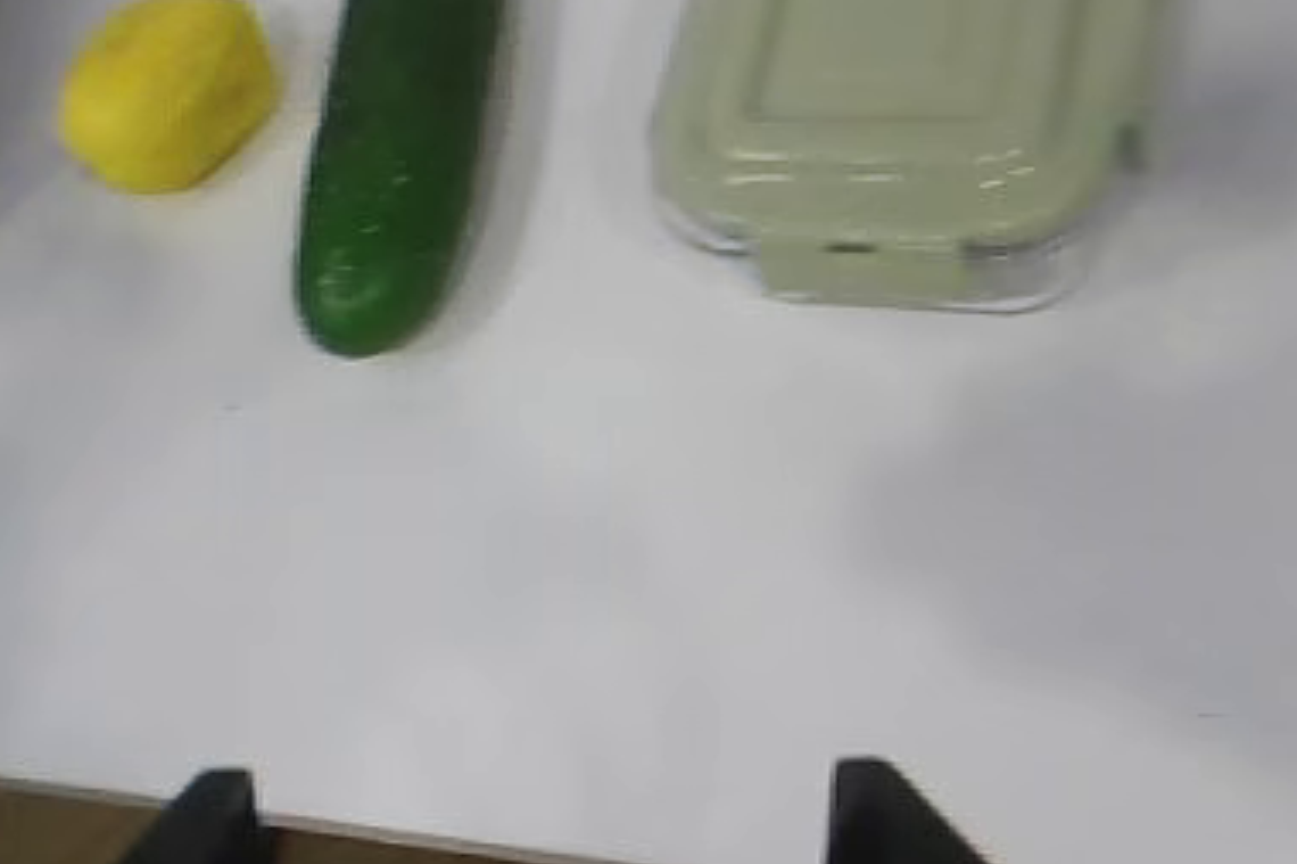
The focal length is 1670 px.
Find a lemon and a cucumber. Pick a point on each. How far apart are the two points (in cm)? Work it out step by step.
Lemon: pixel (175, 80), depth ~ 47.8 cm
Cucumber: pixel (424, 1), depth ~ 45.2 cm
Difference in the image plane ~ 7.4 cm
Depth difference = 47.8 - 45.2 = 2.6 cm
Straight-line distance = sqrt(difference in the image plane**2 + depth difference**2) = sqrt(7.4**2 + 2.6**2) = 7.8 cm
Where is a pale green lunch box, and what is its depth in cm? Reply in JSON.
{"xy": [909, 76], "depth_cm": 35.7}
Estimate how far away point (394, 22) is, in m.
0.448
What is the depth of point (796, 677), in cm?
37.0
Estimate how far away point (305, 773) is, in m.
0.403
